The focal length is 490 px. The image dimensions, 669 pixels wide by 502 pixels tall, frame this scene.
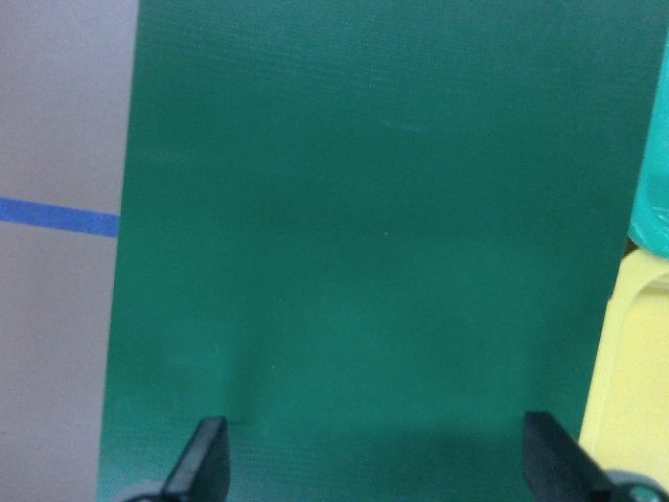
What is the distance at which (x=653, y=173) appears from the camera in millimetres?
209

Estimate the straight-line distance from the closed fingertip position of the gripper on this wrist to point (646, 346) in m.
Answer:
0.15

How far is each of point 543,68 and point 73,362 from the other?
0.720 ft

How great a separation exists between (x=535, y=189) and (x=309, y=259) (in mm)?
70

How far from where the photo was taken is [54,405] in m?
0.22

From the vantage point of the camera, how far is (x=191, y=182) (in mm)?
141

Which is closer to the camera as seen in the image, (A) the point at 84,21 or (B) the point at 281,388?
(B) the point at 281,388

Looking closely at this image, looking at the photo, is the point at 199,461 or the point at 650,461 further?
the point at 650,461

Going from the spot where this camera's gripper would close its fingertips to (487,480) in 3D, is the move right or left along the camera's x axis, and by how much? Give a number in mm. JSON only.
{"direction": "right", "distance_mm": 37}

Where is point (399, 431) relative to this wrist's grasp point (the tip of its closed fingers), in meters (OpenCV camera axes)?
(0.008, -0.001, -0.007)

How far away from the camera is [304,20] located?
0.448ft

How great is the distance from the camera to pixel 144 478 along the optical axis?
0.15 m

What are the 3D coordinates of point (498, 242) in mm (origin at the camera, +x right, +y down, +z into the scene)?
(48, -3, 146)

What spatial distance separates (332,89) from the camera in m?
0.14

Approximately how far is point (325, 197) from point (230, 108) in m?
0.04

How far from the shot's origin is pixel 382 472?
15.5 centimetres

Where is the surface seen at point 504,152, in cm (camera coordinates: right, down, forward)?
(4.9, -2.9, 14.3)

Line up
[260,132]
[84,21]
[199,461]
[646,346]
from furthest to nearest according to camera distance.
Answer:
[646,346] > [84,21] > [260,132] > [199,461]

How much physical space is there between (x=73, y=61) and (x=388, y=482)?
0.667 feet

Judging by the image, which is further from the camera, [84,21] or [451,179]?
[84,21]

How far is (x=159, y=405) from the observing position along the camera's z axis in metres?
0.15

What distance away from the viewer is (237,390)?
0.15 m

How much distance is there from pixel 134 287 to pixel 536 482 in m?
0.13

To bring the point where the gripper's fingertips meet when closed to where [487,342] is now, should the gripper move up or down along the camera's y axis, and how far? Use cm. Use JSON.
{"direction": "up", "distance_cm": 2.9}

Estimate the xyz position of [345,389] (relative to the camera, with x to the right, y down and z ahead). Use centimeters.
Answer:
(0.3, 4.3, 15.1)

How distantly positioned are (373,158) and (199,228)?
0.181 feet

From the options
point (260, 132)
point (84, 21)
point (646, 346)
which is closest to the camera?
point (260, 132)
